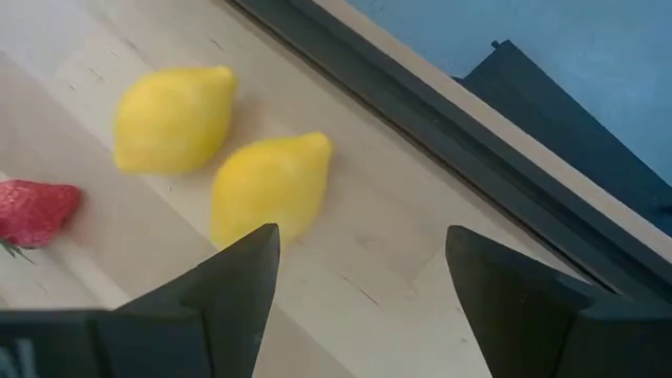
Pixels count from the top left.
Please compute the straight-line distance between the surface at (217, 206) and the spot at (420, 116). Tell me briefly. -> It comes to 9.6 centimeters.
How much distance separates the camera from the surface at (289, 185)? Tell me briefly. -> Maybe 14.0 centimeters.
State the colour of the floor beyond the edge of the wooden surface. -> It is a greyish blue.
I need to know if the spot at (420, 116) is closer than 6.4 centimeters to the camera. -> no
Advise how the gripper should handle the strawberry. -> Grip it gently around its sides so it isn't squashed.
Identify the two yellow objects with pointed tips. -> They look like lemons.
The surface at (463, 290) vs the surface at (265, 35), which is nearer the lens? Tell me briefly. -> Pretty sure it's the surface at (463, 290).
